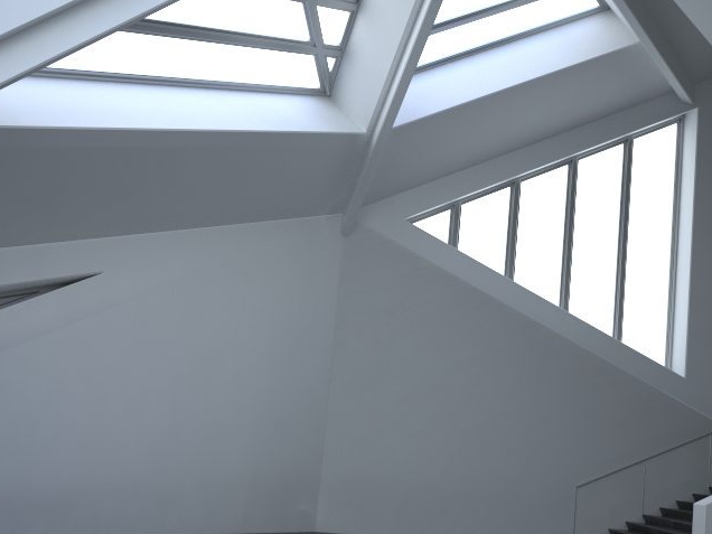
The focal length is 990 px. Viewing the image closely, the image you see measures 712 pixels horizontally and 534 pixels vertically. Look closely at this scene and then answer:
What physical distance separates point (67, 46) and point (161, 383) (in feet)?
19.2

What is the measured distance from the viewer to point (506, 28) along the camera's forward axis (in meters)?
18.9

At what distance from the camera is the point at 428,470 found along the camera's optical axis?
741 inches

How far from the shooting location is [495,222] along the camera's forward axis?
20703 mm

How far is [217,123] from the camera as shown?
14243 mm

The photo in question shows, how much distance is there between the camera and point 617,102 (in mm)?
20864

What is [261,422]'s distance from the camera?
16700 mm

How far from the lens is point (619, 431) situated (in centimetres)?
2010

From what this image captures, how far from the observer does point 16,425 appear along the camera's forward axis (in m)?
12.3

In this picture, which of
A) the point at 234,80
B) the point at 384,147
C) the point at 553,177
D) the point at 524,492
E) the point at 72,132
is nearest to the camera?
the point at 72,132

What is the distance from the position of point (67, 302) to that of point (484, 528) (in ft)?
31.9

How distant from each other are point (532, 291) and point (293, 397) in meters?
5.59

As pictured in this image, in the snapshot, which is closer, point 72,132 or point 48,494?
point 72,132

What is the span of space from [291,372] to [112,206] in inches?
205

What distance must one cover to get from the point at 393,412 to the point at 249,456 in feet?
11.5

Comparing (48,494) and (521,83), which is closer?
(48,494)

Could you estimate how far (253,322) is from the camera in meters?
16.6

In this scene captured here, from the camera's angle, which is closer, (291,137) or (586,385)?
(291,137)

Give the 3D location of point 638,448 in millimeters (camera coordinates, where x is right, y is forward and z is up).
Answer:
(5742, 20174, -3690)

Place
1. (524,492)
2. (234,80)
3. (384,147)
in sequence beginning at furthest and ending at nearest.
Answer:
(524,492) > (384,147) > (234,80)

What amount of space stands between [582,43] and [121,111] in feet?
32.9

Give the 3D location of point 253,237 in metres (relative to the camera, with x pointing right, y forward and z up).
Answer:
(-1.72, 16.70, 0.49)

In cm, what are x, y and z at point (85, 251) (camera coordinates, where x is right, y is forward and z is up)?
(-375, 1368, 22)
